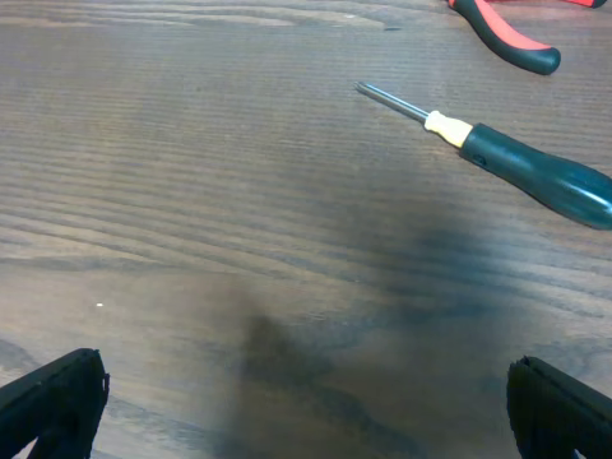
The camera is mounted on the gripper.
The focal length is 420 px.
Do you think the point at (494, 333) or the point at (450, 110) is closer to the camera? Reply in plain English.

Of the point at (494, 333) and the point at (450, 110), nearest the camera position is the point at (494, 333).

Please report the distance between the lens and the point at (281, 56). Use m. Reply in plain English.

The range from the camera to the point at (281, 56) is 0.267 metres.

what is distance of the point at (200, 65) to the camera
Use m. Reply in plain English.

The camera sees the point at (200, 65) at a depth of 0.273 metres.

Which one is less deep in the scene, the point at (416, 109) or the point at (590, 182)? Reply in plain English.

Out of the point at (416, 109) and the point at (590, 182), closest to the camera is the point at (590, 182).

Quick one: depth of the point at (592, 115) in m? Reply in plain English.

Seen from the camera, the point at (592, 115) lies at a depth of 0.212 metres.

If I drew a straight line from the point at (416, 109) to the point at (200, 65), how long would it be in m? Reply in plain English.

The distance from the point at (416, 109) to the point at (200, 65) is 0.144 metres.

